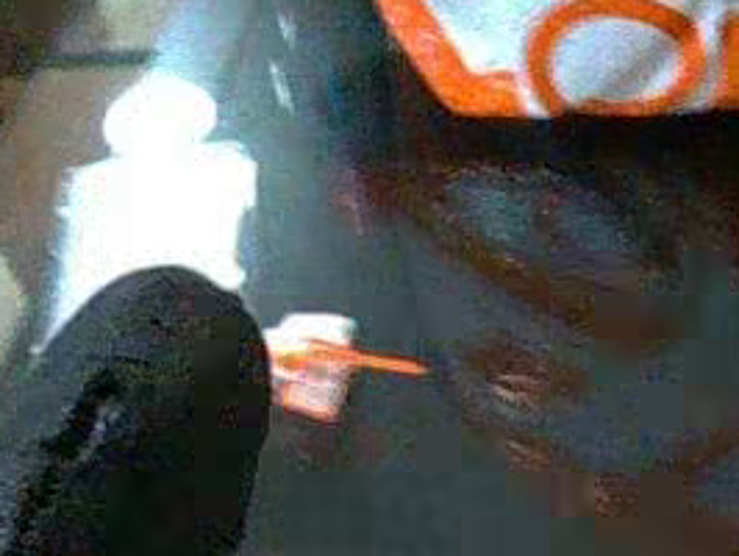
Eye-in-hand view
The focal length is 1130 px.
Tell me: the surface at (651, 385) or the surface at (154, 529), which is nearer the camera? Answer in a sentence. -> The surface at (651, 385) and the surface at (154, 529) differ in depth, and the closer of them is the surface at (154, 529).
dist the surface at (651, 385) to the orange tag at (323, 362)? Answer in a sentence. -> In the real scene, the surface at (651, 385) and the orange tag at (323, 362) are separated by 9.3 centimeters, point to point.
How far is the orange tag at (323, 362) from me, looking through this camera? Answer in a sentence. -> The z-distance from the camera to the orange tag at (323, 362) is 32.5 centimeters.
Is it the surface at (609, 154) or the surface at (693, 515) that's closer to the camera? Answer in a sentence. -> Comparing how far the surface at (609, 154) and the surface at (693, 515) are from the camera, the nearer is the surface at (693, 515).
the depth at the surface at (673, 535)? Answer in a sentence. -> The depth of the surface at (673, 535) is 28.3 centimeters.
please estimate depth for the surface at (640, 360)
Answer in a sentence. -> The distance from the camera to the surface at (640, 360) is 31.7 centimeters.
